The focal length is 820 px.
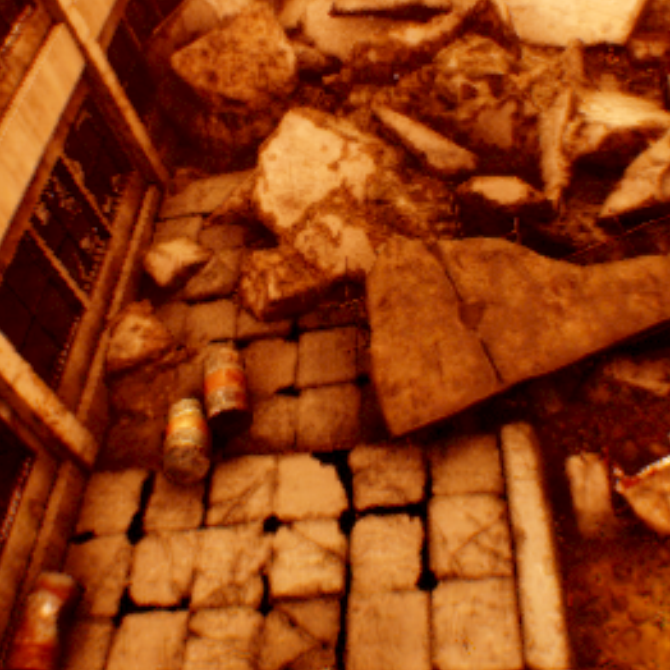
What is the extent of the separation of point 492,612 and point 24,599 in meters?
4.85

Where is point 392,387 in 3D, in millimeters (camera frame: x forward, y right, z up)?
(9021, 610, -501)

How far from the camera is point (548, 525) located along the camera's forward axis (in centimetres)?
833

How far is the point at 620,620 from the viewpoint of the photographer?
7.88m

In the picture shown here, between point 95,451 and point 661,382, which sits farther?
point 95,451

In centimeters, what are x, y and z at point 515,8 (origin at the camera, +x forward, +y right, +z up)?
(1321, 305, 555)

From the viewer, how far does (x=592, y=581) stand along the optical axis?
815 centimetres

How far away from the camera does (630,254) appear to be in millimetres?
9839

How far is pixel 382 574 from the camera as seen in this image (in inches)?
338

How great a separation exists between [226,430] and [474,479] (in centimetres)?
302

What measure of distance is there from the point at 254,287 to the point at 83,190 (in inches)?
108

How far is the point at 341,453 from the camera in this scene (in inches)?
374

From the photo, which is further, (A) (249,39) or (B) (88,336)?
(A) (249,39)

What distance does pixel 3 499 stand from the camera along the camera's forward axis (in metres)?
9.13

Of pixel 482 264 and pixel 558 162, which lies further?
pixel 558 162

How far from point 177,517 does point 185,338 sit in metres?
2.68

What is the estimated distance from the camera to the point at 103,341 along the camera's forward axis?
36.7 feet

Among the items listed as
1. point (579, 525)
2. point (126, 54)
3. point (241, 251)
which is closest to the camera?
point (579, 525)

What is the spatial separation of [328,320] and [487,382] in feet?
8.79

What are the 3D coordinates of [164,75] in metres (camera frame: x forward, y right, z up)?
(13.64, -2.97, 4.54)

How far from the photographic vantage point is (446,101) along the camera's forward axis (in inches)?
463

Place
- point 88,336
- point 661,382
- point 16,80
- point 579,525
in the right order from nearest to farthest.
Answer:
point 579,525 < point 661,382 < point 16,80 < point 88,336

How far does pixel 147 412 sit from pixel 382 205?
13.5 feet
